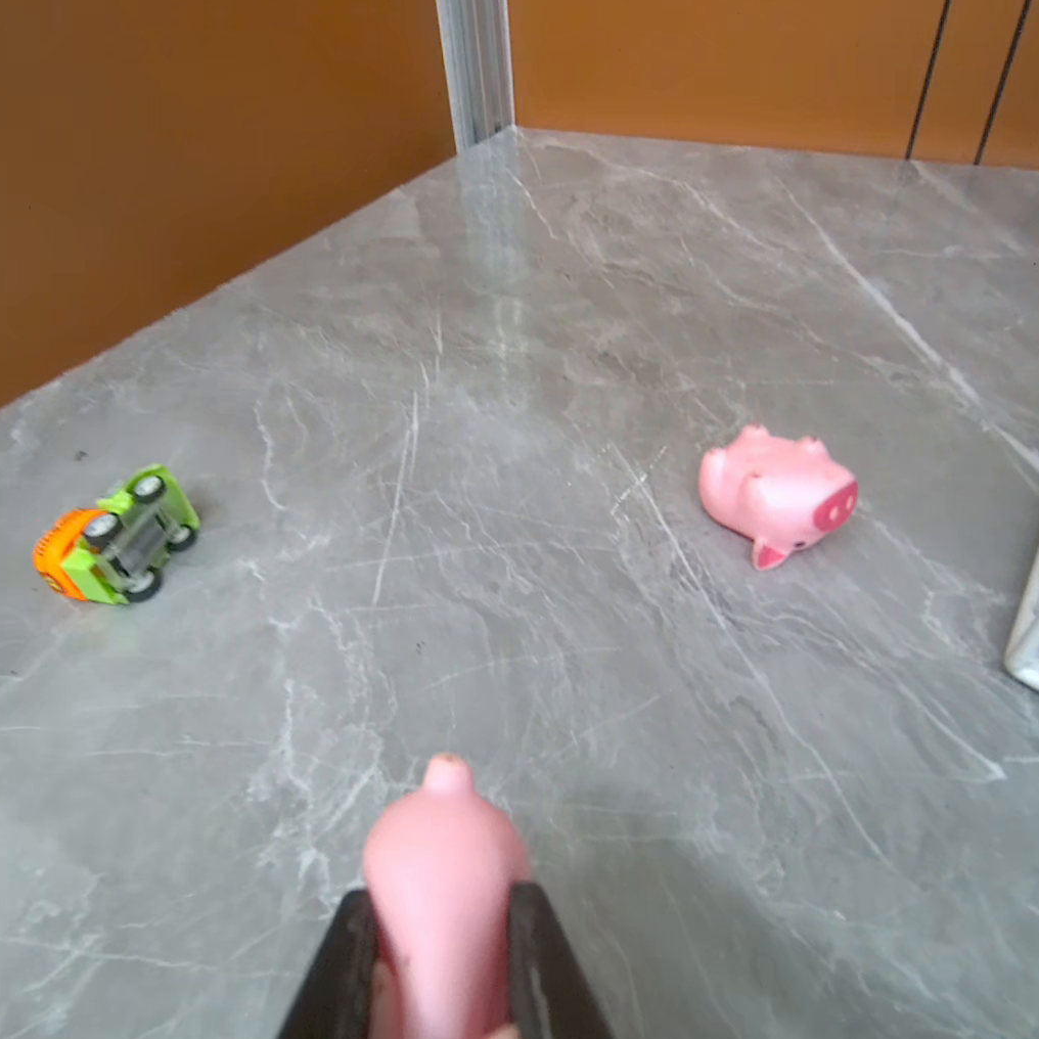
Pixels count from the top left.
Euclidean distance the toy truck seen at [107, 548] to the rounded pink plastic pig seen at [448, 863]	18.9 centimetres
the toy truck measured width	3.5 centimetres
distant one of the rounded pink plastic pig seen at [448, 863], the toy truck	the toy truck
